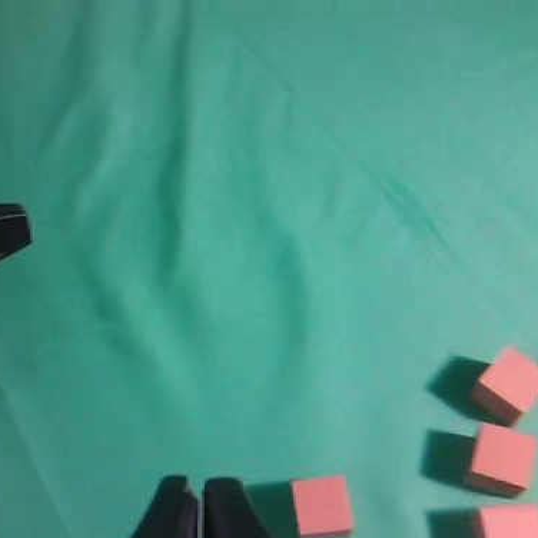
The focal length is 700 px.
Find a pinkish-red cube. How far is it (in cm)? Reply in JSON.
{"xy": [501, 471], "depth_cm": 38.5}
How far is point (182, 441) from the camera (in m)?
0.45
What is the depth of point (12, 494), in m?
0.45
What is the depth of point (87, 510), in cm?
43.9
